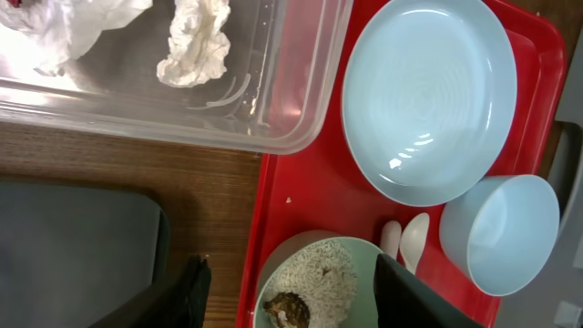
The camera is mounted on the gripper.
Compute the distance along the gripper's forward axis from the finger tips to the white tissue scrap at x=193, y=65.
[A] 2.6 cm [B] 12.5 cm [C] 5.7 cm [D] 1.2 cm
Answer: B
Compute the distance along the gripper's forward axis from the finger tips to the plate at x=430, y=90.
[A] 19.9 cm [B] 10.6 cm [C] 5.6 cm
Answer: A
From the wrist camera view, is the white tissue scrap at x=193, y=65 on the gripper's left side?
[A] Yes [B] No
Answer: A
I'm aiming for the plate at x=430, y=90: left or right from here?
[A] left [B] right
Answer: B
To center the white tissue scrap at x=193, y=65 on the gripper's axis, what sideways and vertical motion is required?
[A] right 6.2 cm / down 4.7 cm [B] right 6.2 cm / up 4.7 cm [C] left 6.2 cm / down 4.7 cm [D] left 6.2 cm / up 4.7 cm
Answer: D
